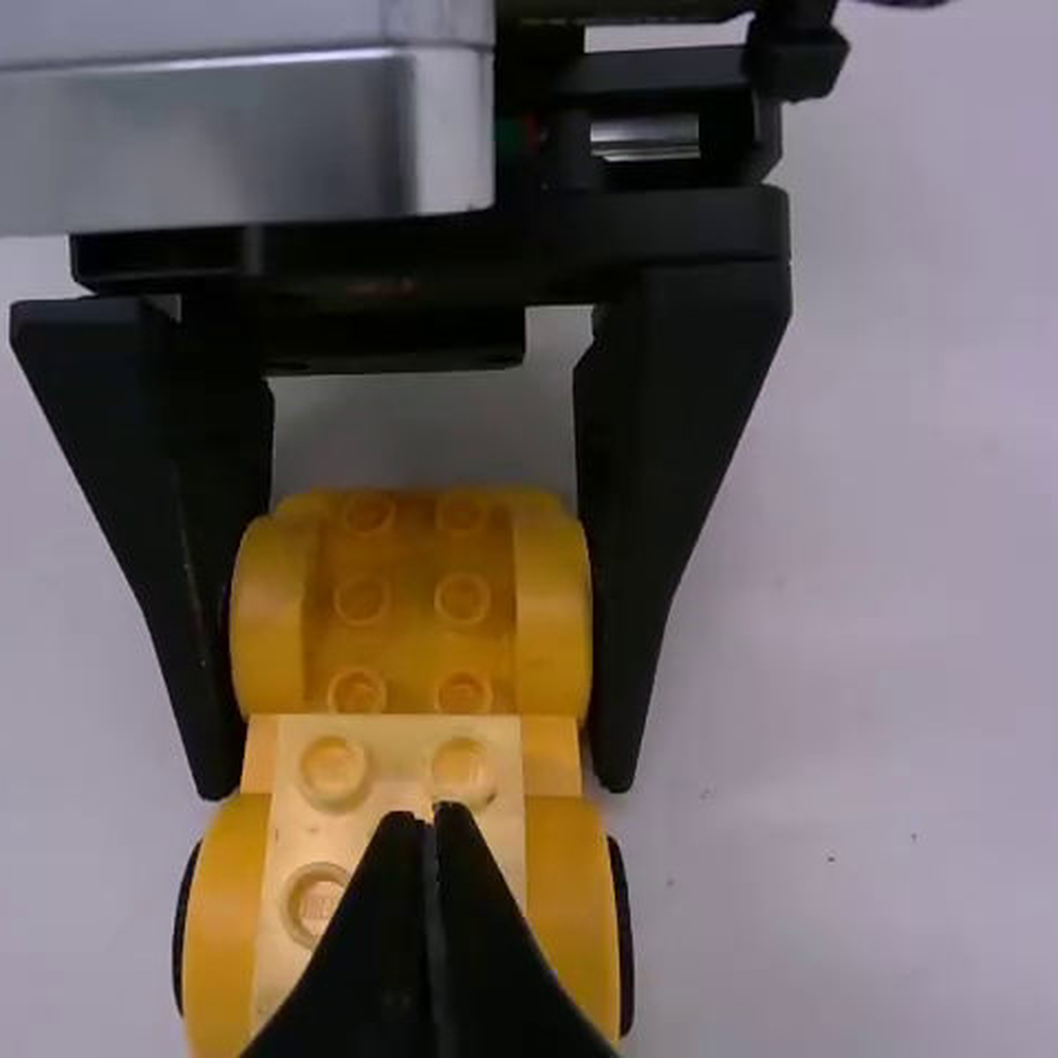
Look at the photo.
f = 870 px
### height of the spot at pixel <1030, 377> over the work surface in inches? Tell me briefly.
The spot at pixel <1030, 377> is 0.0 inches above the work surface.

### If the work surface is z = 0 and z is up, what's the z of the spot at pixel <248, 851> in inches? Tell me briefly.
Measured up from the work surface, the spot at pixel <248, 851> is at 1.4 inches.

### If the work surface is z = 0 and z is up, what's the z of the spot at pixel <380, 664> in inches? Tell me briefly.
Relative to the work surface, the height of the spot at pixel <380, 664> is 1.4 inches.

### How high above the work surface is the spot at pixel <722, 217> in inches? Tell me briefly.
Relative to the work surface, the height of the spot at pixel <722, 217> is 3.1 inches.

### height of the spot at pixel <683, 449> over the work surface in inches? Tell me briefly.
Relative to the work surface, the height of the spot at pixel <683, 449> is 2.3 inches.

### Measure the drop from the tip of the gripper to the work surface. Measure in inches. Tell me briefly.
The tool tip's height over the work surface is 1.9 inches.

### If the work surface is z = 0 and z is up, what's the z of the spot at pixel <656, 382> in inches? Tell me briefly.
Relative to the work surface, the height of the spot at pixel <656, 382> is 2.6 inches.

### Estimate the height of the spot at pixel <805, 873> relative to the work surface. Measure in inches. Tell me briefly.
Relative to the work surface, the height of the spot at pixel <805, 873> is 0.0 inches.

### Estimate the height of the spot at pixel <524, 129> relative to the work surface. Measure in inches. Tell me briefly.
Relative to the work surface, the height of the spot at pixel <524, 129> is 3.2 inches.

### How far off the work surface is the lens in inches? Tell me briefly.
The lens's height over the work surface is 5.8 inches.

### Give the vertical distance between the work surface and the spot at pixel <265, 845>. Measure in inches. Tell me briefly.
The spot at pixel <265, 845> is 1.4 inches above the work surface.

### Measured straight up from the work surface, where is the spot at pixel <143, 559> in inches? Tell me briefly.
Measured up from the work surface, the spot at pixel <143, 559> is at 1.8 inches.

